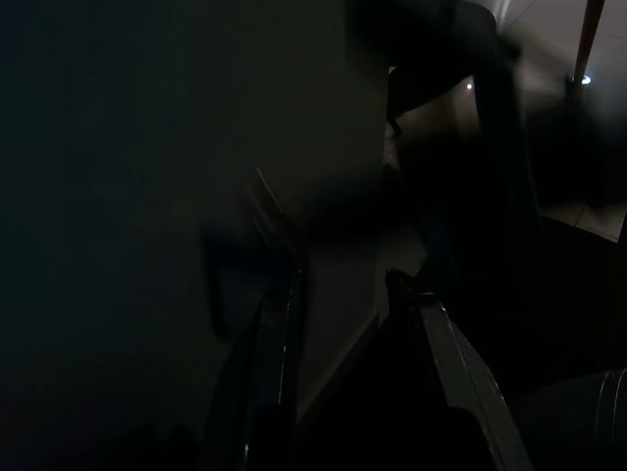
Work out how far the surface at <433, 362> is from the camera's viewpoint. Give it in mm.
74mm
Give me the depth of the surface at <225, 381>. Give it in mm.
75mm
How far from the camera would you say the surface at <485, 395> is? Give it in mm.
69mm
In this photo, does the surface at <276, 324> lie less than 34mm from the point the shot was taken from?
nope
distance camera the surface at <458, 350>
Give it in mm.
77mm
